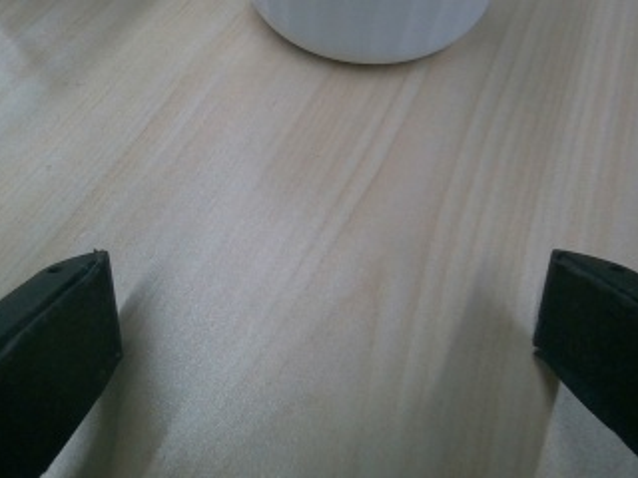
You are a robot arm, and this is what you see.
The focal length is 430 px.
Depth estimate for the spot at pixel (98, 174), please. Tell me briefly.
Close to 4.5 inches.
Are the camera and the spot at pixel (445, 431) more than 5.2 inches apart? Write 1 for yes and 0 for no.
0
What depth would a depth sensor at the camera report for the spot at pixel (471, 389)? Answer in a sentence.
The depth is 3.8 inches.
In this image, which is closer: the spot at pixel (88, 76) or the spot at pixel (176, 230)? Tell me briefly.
The spot at pixel (176, 230), it seems.
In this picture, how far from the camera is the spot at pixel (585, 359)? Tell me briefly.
3.1 inches.
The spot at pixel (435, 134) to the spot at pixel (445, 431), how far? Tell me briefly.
About 3.2 inches apart.
